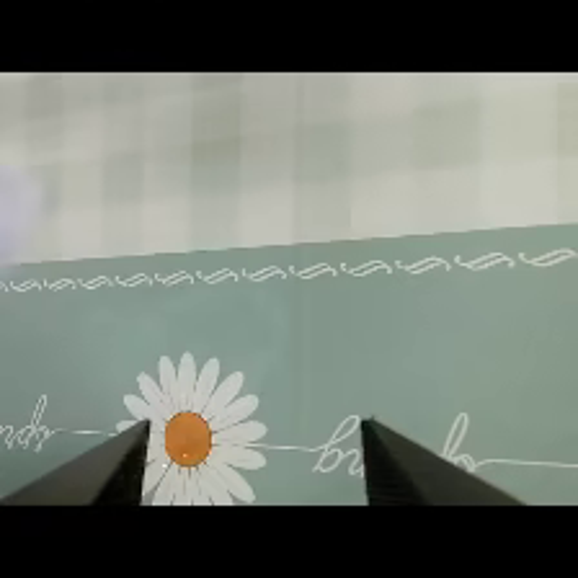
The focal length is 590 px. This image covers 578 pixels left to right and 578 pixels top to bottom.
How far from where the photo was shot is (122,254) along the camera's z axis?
17.82 inches

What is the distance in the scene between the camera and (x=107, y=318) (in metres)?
0.456

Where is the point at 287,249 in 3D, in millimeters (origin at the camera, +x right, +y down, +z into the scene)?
(25, -49, 398)

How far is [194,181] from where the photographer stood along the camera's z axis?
0.430 metres

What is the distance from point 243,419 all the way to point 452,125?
0.229 metres

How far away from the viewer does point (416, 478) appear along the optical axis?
0.149 meters

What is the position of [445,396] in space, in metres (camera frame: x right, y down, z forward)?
(0.115, 0.044, 0.350)

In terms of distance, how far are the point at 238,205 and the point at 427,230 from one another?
5.14 inches

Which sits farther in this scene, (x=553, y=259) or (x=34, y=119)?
(x=34, y=119)

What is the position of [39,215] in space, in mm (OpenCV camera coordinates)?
(-173, -87, 487)

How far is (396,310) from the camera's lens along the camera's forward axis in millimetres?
365

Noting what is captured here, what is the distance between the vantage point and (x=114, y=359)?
1.478 ft

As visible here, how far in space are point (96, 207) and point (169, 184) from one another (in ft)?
0.219

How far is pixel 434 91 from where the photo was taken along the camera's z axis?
36.3cm

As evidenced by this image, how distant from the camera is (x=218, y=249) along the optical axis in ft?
1.377

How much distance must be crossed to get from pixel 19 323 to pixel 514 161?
38.6 centimetres

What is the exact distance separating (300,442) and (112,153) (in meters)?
0.264

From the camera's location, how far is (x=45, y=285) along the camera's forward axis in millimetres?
481

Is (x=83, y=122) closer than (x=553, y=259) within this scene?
No

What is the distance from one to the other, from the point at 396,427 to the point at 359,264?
10.4 cm
